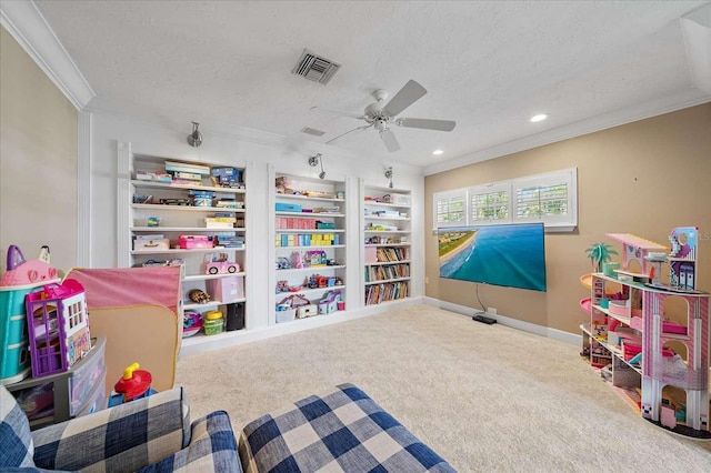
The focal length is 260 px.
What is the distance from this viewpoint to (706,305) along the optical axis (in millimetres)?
1618

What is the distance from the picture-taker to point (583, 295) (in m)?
2.91

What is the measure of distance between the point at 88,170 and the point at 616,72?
177 inches

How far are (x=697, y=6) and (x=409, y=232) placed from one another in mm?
3543

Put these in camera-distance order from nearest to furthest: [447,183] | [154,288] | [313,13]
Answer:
[313,13], [154,288], [447,183]

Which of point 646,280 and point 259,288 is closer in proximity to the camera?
point 646,280

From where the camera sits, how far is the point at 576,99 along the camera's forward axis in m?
2.39

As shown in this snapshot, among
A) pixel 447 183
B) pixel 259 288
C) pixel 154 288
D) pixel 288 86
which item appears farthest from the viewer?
pixel 447 183

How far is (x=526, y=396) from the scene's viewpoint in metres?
1.98

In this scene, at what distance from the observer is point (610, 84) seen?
2.16 meters

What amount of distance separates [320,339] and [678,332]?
2955 mm

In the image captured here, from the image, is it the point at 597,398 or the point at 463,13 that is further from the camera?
the point at 597,398

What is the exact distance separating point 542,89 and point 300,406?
2.91m

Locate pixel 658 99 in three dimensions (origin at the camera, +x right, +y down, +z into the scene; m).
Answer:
(2.70, -1.22, 2.36)

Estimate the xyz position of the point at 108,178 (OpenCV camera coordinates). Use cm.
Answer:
(-236, -56, 252)

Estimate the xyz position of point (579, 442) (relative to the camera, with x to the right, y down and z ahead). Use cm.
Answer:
(132, 121, 155)

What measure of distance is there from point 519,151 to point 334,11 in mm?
2978

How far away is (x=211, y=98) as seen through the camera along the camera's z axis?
7.80ft

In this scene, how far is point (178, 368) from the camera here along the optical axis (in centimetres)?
248

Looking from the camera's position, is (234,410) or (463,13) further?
(234,410)

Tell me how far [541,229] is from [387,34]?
8.76 ft

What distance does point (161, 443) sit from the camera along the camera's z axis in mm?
895

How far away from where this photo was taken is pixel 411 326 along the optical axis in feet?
11.6
